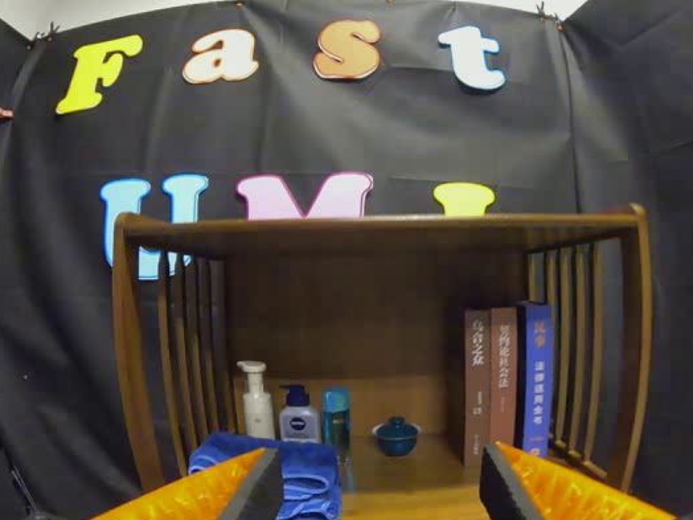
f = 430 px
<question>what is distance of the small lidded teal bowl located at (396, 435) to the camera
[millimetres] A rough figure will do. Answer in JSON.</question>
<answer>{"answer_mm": 599}</answer>
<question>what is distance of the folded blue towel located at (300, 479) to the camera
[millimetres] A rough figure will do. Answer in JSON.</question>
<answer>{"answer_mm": 436}</answer>
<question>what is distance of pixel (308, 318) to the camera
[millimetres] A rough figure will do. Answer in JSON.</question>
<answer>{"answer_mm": 734}</answer>
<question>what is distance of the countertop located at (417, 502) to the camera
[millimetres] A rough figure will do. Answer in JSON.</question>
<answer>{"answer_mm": 454}</answer>
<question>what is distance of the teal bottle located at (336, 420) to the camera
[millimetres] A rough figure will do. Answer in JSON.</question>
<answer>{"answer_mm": 581}</answer>
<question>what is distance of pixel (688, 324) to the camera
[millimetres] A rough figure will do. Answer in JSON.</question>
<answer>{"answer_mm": 763}</answer>
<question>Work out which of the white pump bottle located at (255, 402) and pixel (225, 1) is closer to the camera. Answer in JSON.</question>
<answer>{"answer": "white pump bottle located at (255, 402)"}</answer>
